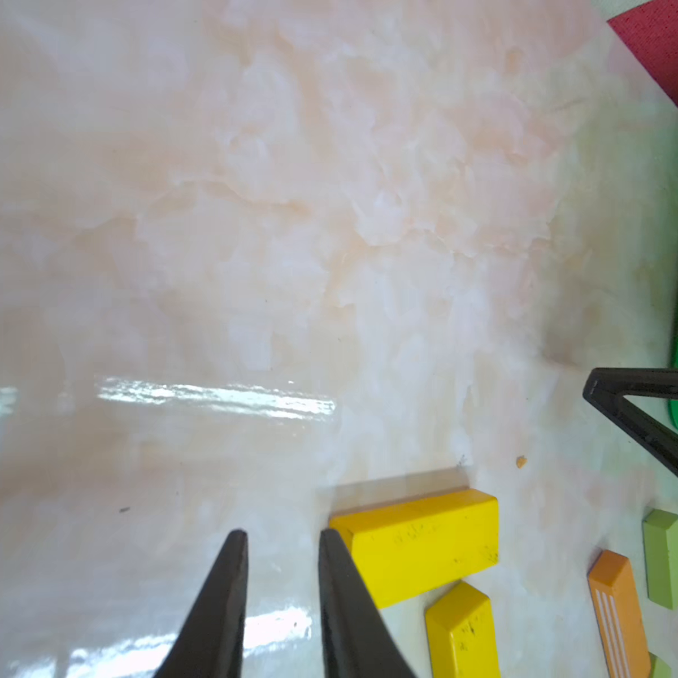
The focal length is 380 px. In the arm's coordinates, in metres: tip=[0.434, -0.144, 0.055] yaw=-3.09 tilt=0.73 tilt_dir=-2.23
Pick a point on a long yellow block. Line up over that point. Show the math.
Long yellow block: at (420, 545)
Going straight down, the gripper lands at: (227, 496)
Offset right in the image ≈ 0.079 m
Offset up in the image ≈ -0.028 m
Image right, in the arm's axes = (cos(yaw), sin(yaw)) = (cos(-3.09), sin(-3.09)) = (-0.999, -0.052)
Image up, in the arm's axes = (-sin(yaw), cos(yaw)) = (0.052, -0.999)
Move = offset right * image right + offset up * image up = 0.079 * (-0.999, -0.052) + (-0.028) * (0.052, -0.999) = (-0.080, 0.024) m
New position = tip + move = (0.434, -0.144) + (-0.080, 0.024) = (0.354, -0.120) m
Length of the move = sqrt((-0.080)^2 + 0.024^2) = 0.084 m
Lined up before moving (within 0.02 m)? 0.084 >= 0.02, so no
